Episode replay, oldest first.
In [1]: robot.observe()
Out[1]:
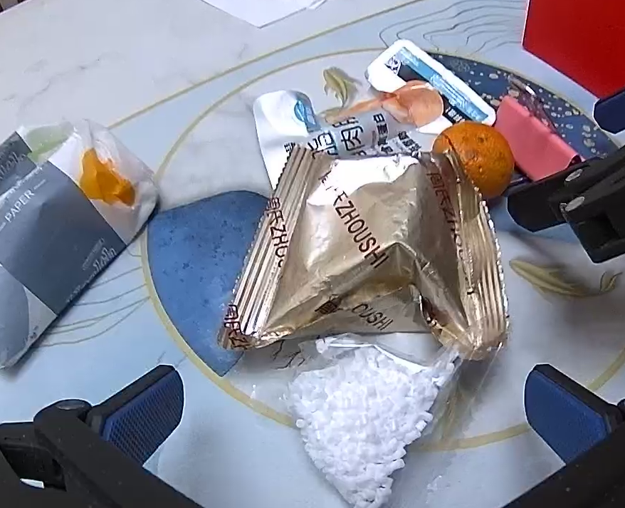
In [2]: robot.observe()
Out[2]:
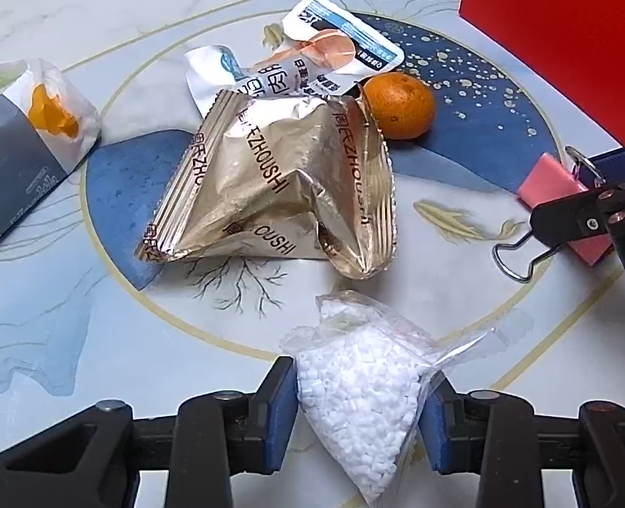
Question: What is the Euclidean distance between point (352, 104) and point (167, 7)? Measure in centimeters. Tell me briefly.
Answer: My estimate is 20.5 cm.

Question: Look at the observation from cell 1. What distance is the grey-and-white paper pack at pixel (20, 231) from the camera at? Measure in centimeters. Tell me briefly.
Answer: Its depth is about 19.0 cm.

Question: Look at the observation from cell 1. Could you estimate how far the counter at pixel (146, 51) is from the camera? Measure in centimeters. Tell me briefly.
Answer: It's about 34.7 cm away.

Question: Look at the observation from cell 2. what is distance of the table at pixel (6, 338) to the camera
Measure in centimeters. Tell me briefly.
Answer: Roughly 19.4 cm.

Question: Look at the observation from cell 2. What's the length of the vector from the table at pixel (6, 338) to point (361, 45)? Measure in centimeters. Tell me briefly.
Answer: It's about 23.5 cm.

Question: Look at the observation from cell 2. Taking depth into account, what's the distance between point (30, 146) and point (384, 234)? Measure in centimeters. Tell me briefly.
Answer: Roughly 16.2 cm in a straight line.

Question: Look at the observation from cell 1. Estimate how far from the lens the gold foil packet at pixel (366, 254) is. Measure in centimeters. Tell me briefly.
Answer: That's 17.2 cm.

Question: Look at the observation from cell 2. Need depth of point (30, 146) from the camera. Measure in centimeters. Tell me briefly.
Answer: Point (30, 146) sits about 21.6 cm away.

